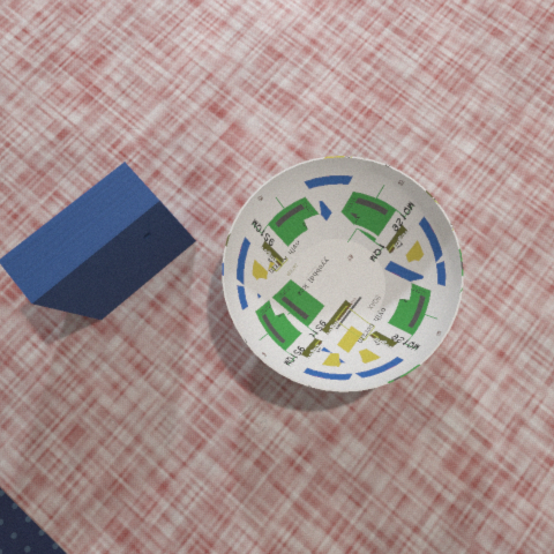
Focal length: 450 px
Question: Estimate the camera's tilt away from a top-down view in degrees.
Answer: 13

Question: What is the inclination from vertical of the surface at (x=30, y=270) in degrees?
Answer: 90

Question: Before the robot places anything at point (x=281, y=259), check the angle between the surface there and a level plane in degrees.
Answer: 46

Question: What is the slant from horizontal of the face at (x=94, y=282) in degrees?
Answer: 90

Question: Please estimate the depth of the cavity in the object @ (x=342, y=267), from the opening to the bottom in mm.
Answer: 54

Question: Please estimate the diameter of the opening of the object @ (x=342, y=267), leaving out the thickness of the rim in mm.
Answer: 139

